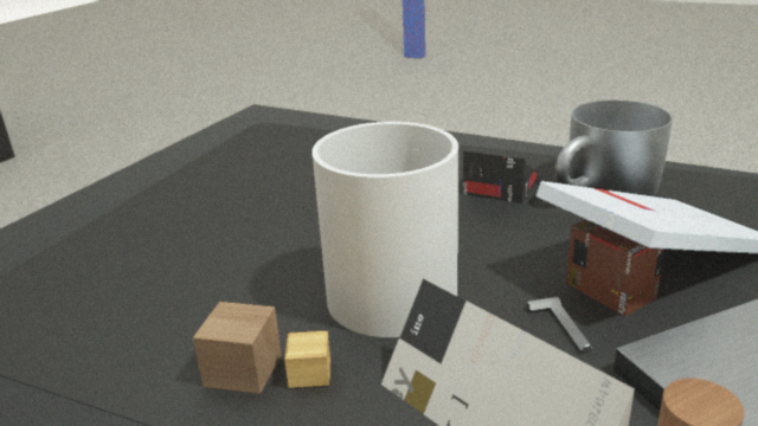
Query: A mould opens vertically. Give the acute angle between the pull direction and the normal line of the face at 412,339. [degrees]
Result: 58
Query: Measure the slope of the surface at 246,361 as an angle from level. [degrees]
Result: 90
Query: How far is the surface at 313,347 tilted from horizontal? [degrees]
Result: 0
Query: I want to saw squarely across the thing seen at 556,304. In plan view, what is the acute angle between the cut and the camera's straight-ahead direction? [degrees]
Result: 79
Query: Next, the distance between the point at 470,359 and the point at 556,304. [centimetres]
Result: 10.5
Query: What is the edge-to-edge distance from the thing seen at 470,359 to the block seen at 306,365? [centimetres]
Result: 2.9
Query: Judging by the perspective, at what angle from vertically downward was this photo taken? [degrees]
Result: 63
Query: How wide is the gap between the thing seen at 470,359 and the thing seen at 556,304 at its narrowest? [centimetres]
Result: 6.3
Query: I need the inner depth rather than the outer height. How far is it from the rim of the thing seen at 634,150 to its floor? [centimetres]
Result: 6.1
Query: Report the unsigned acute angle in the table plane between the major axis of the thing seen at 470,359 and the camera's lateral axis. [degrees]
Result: 48
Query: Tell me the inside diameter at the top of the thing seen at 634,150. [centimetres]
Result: 7.6
